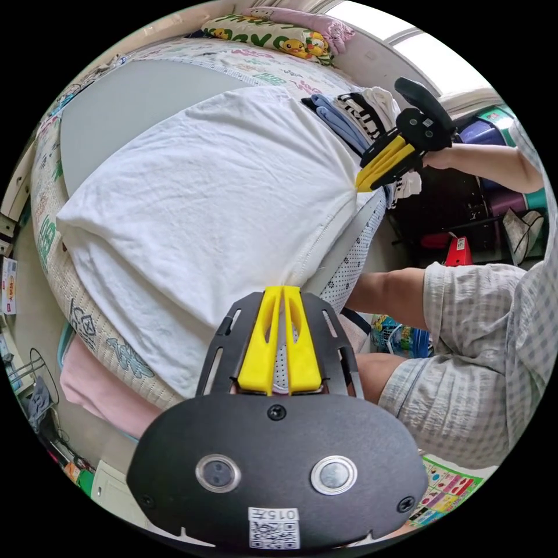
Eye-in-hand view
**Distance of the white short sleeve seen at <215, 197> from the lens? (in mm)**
202 mm

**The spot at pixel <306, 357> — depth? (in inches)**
2.8 in

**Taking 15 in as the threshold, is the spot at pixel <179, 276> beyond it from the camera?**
no

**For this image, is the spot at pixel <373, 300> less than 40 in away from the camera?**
yes

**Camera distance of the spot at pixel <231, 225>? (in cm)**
21.1 cm

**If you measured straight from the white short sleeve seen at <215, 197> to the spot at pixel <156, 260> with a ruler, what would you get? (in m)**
0.117 m

